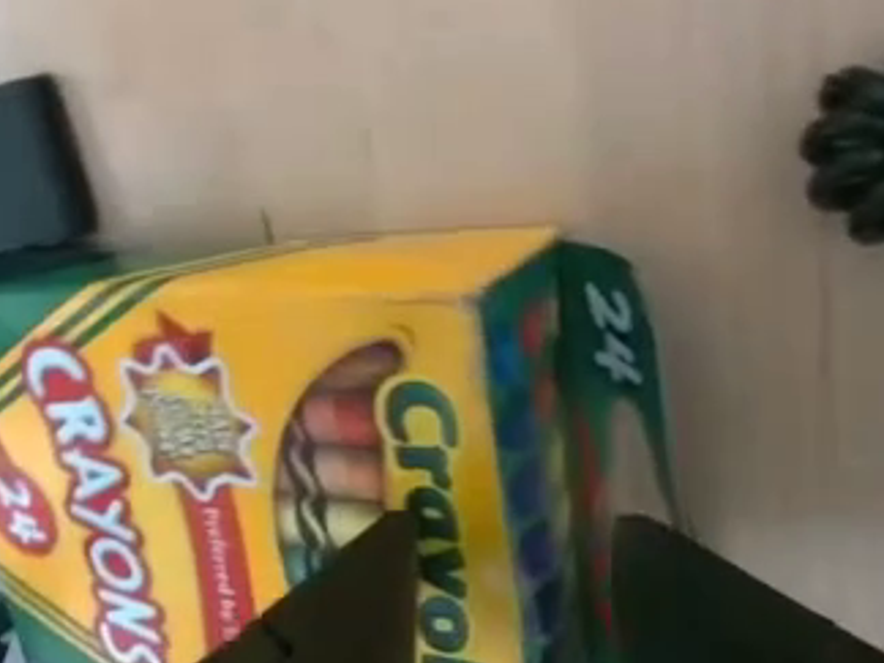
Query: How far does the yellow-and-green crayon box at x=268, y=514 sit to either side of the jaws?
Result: left 33 mm
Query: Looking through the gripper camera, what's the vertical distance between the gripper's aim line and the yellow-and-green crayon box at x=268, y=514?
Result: up 3 mm
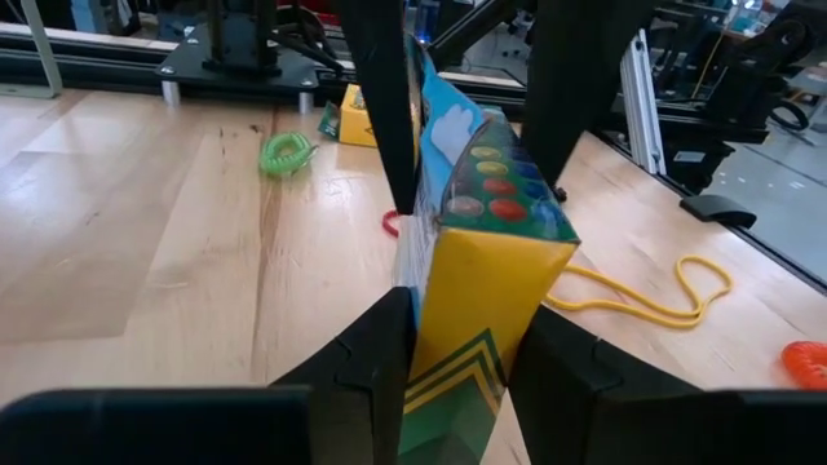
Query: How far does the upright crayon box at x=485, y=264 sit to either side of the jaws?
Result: right 2 mm
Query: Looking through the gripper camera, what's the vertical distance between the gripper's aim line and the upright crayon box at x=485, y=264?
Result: up 25 mm
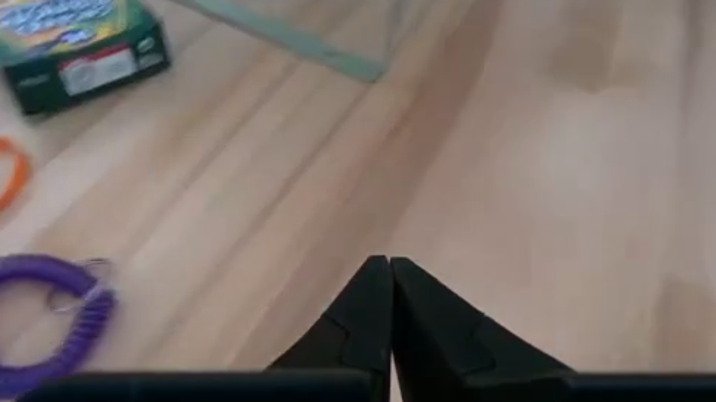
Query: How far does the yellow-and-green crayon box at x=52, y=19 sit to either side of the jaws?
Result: left 145 mm
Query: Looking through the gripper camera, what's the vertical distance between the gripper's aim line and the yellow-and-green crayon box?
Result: up 59 mm
